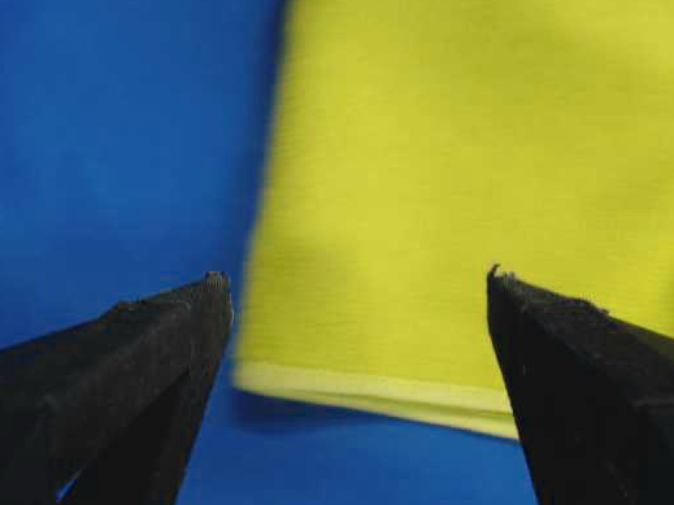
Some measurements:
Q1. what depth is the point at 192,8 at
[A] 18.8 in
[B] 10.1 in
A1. [B] 10.1 in

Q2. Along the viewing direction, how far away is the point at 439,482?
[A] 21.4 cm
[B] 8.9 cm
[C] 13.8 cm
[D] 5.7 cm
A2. [A] 21.4 cm

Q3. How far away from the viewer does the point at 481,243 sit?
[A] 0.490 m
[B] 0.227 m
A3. [B] 0.227 m

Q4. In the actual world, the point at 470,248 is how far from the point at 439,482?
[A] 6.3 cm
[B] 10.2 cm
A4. [A] 6.3 cm

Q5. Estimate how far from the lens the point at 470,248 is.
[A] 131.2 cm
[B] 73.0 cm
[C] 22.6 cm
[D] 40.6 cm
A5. [C] 22.6 cm

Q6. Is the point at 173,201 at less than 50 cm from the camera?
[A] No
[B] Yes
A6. [B] Yes

